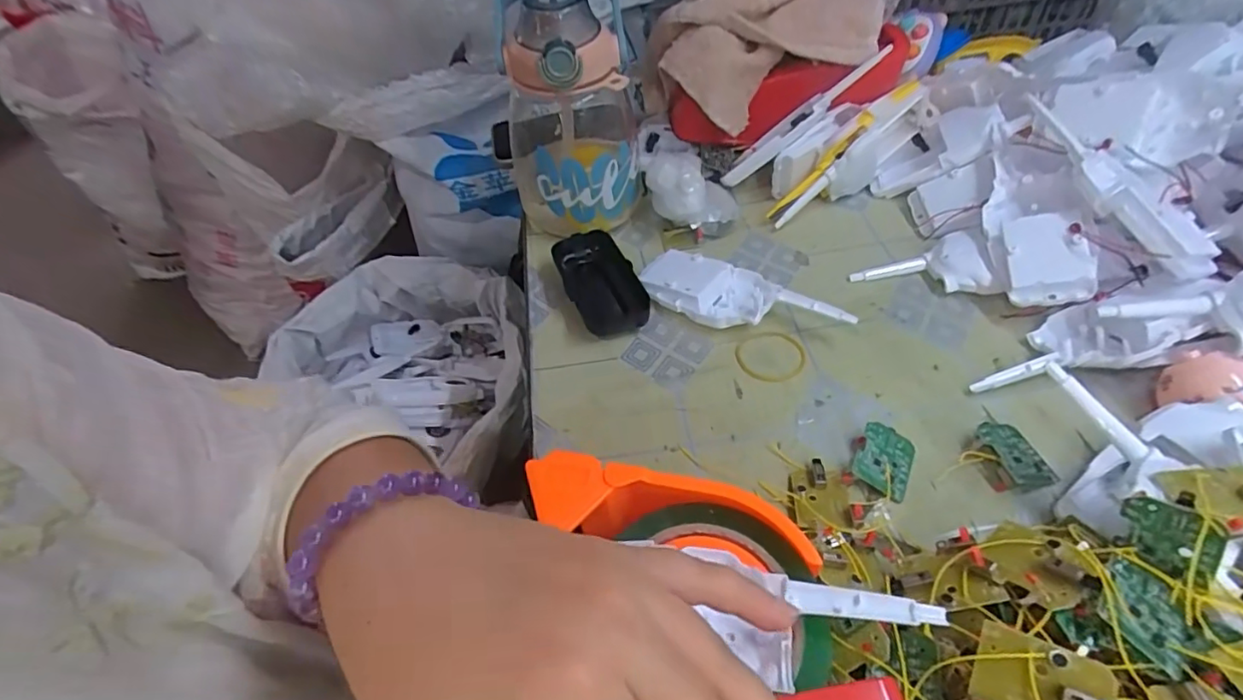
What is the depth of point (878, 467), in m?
0.343
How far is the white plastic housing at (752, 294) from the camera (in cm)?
44.2
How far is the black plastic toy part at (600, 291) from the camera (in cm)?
46.7
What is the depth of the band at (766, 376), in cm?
41.5
